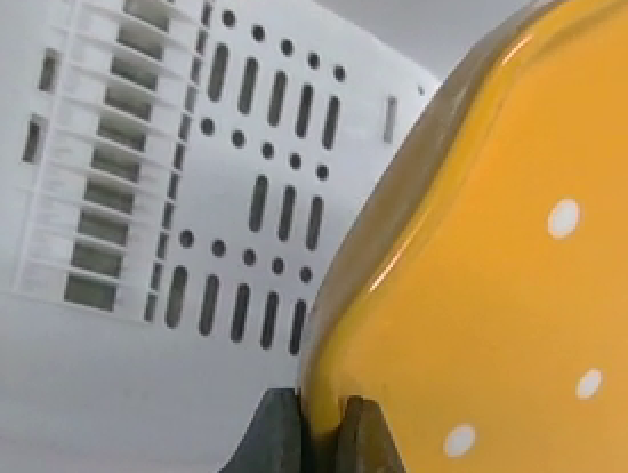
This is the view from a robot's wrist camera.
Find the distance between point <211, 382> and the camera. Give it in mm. Around 439 mm
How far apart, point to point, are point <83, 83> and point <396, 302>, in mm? Around 297 mm
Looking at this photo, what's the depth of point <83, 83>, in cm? Around 41.2 cm
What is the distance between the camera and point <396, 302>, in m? Around 0.150 m
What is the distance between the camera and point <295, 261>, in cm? Around 47.9 cm
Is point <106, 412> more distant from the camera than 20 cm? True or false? True
